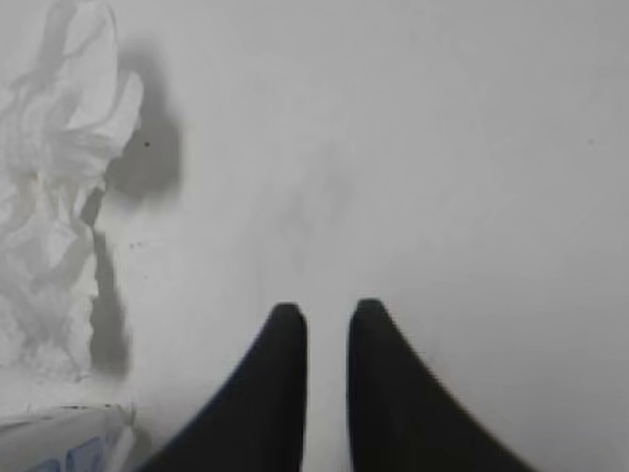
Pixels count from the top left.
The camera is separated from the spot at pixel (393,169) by 20.2 cm.
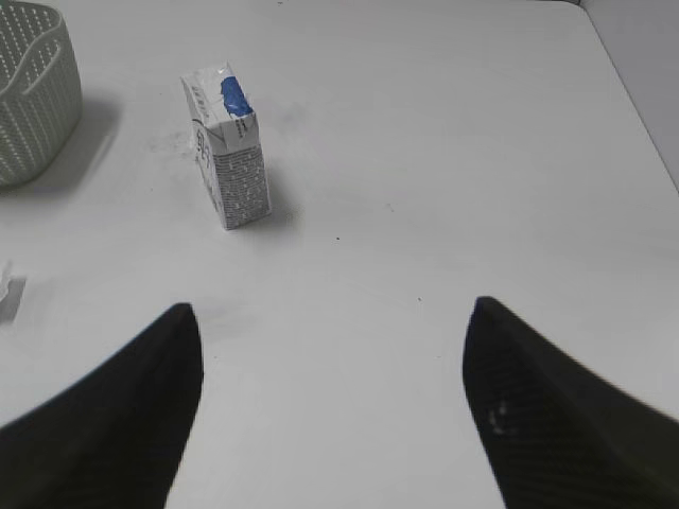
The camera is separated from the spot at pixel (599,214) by 41.8 cm.
